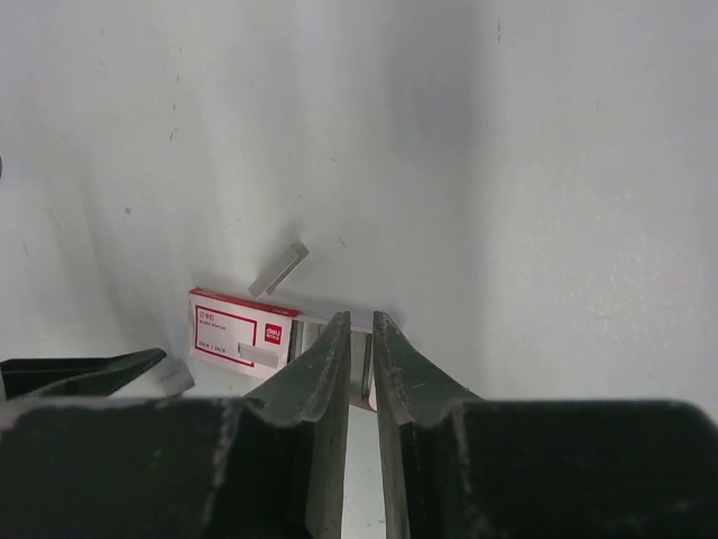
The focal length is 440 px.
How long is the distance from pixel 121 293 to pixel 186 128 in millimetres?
119

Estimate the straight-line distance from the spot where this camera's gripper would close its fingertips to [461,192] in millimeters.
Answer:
87

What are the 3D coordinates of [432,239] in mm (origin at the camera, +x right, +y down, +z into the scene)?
(33, -16, 209)

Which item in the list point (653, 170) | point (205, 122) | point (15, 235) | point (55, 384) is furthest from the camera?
point (15, 235)

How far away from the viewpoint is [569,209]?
0.186m

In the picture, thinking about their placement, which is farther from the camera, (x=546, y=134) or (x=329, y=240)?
(x=329, y=240)

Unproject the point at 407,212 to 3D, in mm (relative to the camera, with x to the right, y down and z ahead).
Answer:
(21, -29, 211)

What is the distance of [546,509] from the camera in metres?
0.030

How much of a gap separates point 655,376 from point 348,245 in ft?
0.492

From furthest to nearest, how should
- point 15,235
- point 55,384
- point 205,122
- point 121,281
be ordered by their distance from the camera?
point 15,235 > point 121,281 > point 205,122 > point 55,384

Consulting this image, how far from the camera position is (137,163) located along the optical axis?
265 mm

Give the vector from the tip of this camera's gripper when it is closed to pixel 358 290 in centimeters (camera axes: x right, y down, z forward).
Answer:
(-0.2, -0.8, 7.8)

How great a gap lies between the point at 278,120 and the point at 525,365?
0.565 feet

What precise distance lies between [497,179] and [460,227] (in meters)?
0.027

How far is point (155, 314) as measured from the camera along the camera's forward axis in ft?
0.919

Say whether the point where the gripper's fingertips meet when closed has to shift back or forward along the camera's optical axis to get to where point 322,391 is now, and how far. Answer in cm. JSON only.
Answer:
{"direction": "back", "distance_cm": 6.7}

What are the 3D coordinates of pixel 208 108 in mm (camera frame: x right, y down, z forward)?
(-86, -91, 241)

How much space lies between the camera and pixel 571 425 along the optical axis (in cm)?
3.3

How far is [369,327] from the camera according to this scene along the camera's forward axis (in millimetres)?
228

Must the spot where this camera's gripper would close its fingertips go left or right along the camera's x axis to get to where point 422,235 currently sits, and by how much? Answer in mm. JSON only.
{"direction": "right", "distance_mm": 29}

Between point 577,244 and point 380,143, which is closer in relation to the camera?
point 577,244

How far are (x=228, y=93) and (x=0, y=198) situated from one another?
210 millimetres

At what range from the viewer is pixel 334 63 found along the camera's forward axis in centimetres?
21.1

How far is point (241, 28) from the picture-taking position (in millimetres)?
225

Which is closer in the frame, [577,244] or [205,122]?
[577,244]

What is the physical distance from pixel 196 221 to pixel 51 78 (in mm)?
142

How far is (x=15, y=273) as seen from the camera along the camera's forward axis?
1.057ft
